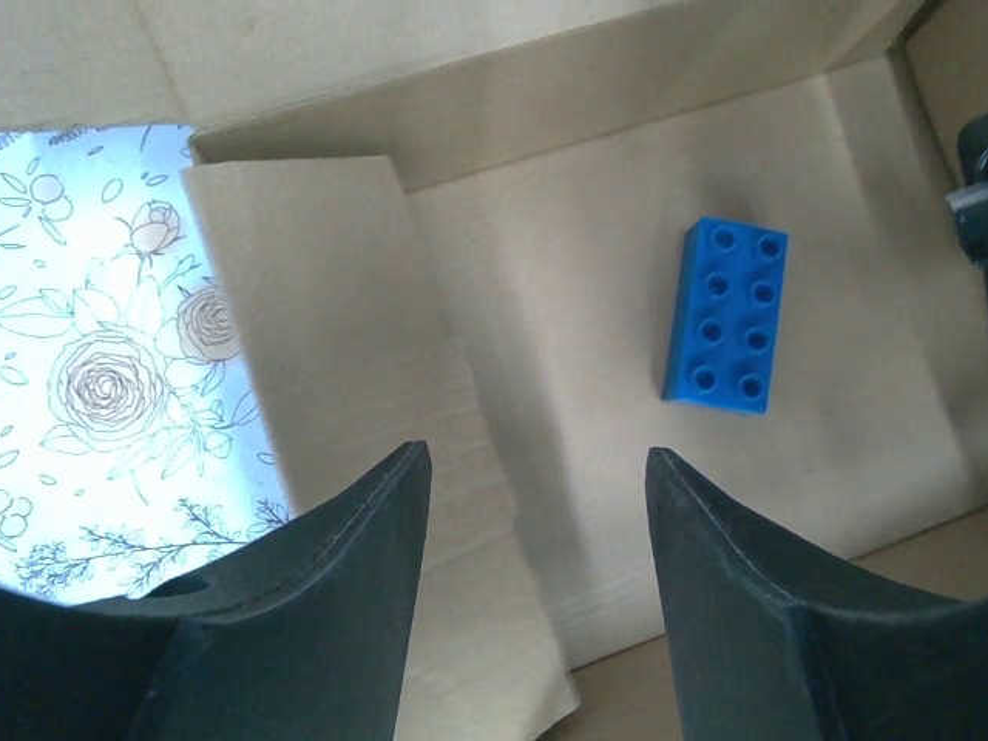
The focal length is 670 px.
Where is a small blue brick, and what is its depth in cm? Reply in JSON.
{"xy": [732, 270], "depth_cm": 22.8}
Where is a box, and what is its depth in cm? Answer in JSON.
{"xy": [582, 122], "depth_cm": 23.1}
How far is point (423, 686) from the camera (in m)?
0.18
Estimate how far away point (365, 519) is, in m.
0.10
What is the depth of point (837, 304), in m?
0.25
